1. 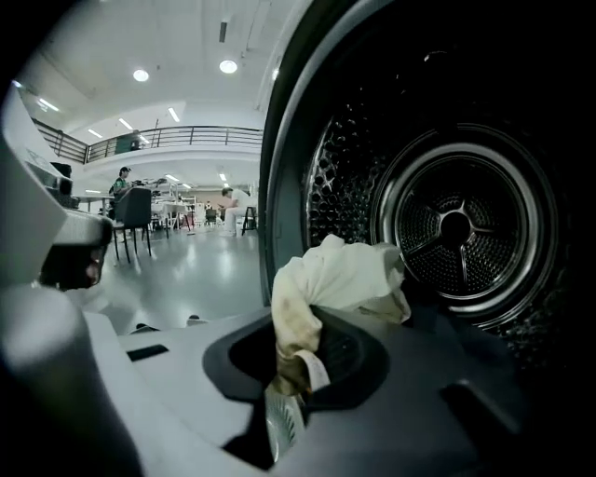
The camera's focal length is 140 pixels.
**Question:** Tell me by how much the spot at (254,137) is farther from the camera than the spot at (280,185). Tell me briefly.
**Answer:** Depth difference is 440 cm.

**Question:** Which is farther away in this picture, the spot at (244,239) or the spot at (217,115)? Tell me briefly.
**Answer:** The spot at (217,115), it's more distant.

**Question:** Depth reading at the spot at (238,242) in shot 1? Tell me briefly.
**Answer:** About 243 cm.

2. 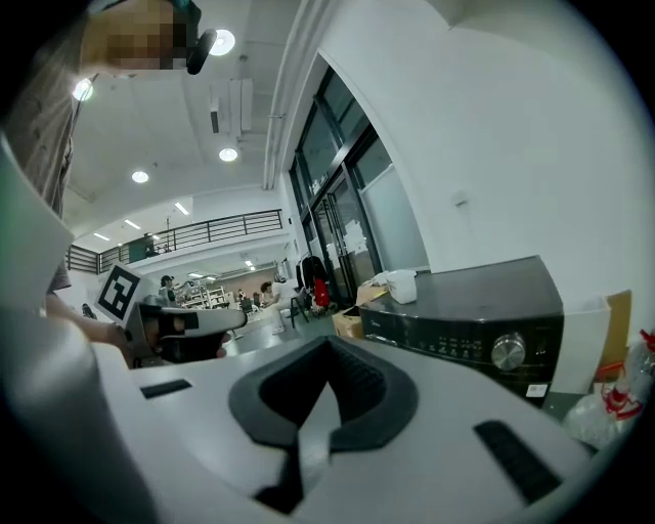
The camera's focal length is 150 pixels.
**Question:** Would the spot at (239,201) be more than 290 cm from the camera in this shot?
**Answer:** yes

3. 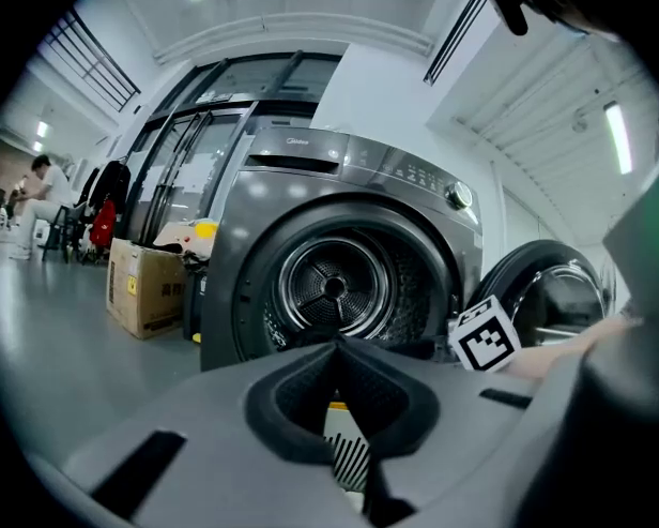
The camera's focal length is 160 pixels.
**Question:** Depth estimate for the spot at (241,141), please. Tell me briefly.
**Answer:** 157 cm from the camera.

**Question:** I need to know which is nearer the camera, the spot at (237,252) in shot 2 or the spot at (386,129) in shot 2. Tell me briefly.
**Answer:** The spot at (386,129) in shot 2 sits closer.

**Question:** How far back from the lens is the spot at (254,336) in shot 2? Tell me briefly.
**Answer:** 318 cm or so.

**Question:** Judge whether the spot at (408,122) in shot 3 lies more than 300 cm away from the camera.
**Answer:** no

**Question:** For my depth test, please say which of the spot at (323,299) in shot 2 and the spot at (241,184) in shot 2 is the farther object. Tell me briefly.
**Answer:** The spot at (241,184) in shot 2 is further.

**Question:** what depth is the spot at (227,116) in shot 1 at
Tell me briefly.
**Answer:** I'd say 410 cm.

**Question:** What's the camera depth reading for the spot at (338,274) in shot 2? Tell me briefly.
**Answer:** Close to 342 cm.

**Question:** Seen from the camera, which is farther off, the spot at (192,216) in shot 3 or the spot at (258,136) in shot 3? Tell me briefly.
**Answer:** I think the spot at (192,216) in shot 3.

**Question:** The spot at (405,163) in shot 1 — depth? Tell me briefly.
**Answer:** Close to 37 cm.

